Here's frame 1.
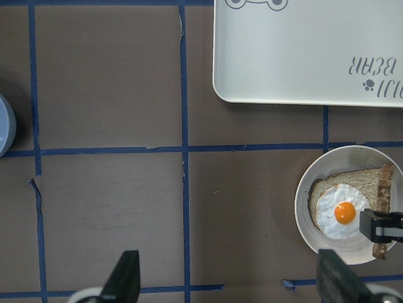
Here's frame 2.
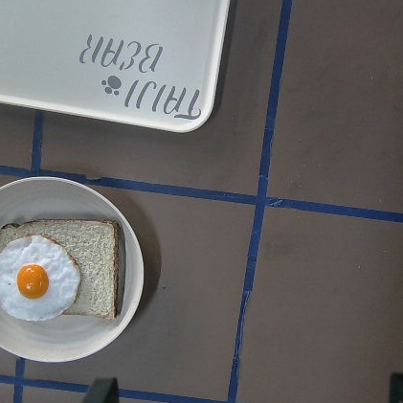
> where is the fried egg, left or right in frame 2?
left
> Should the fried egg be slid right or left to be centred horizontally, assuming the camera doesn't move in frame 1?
left
